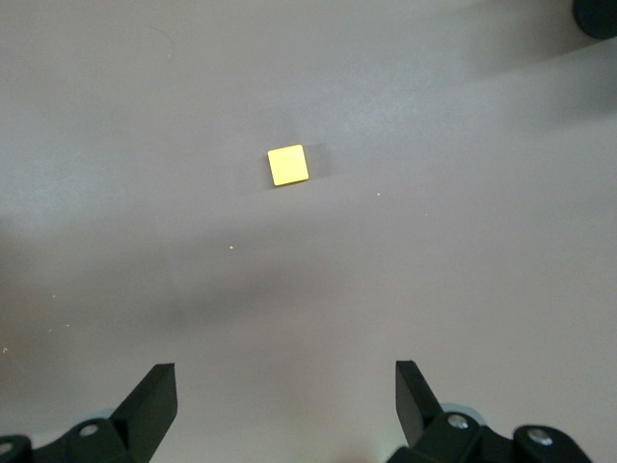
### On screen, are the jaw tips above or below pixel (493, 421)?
above

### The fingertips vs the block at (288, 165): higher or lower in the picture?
lower

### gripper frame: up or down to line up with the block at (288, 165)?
up

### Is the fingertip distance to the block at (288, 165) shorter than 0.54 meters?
yep

